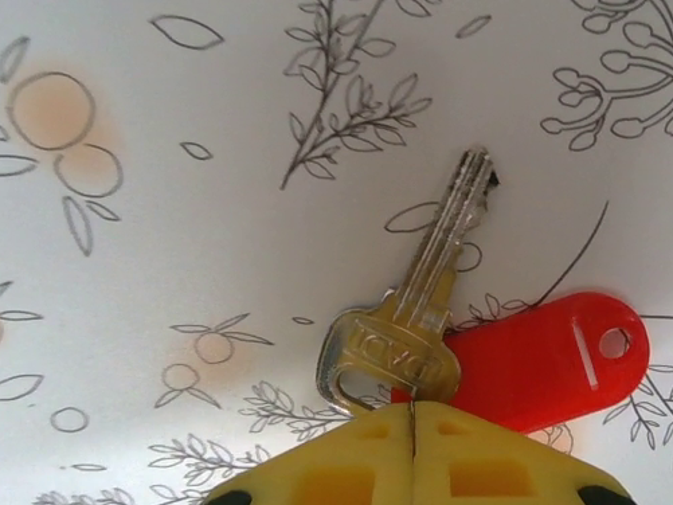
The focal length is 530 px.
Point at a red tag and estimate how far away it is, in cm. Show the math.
Location: (546, 365)
Opposite edges: (454, 396), (645, 332)
Size in the image = sqrt((645 - 454)**2 + (396 - 332)**2) = 201 px
Actual size ~ 3.8 cm
Distance from the camera = focal length * actual size / size in the image = 530 * 3.8 / 201 = 10.0 cm
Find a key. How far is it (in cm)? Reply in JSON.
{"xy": [391, 341], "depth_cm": 9.2}
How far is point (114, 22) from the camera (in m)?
0.076
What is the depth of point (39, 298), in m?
0.089
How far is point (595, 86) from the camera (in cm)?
8.5
